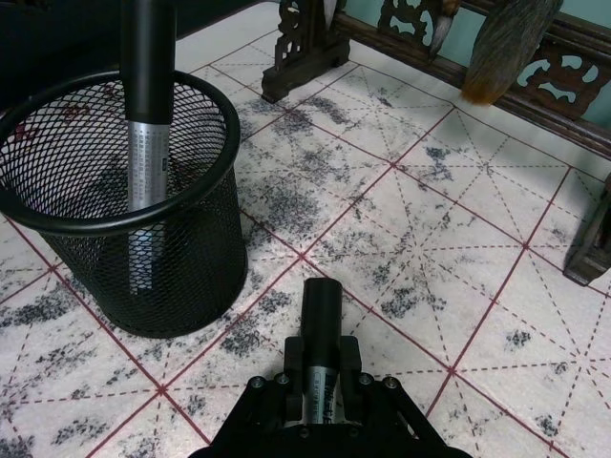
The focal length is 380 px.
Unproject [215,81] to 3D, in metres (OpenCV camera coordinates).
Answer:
(-0.077, -0.130, 0.329)

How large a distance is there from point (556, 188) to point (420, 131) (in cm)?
10.6

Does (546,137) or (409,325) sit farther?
(546,137)

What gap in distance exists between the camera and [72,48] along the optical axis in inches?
13.89

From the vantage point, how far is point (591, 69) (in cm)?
20.5

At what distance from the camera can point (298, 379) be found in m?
0.146

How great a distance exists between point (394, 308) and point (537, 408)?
80mm

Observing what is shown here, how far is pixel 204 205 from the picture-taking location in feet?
0.438

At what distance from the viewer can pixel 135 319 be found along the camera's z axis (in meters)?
0.174

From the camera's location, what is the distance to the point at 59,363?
17.9 centimetres

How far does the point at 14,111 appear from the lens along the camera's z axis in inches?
5.64

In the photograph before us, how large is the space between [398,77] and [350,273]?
0.216m

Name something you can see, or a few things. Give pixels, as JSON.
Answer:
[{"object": "black wire-mesh pen holder", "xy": [143, 278]}]

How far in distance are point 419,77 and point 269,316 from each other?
267 millimetres

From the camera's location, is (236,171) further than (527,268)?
Yes

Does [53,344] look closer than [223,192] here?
No

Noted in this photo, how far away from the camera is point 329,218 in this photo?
0.242 metres

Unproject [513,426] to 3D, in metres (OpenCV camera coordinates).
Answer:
(0.098, 0.092, 0.173)
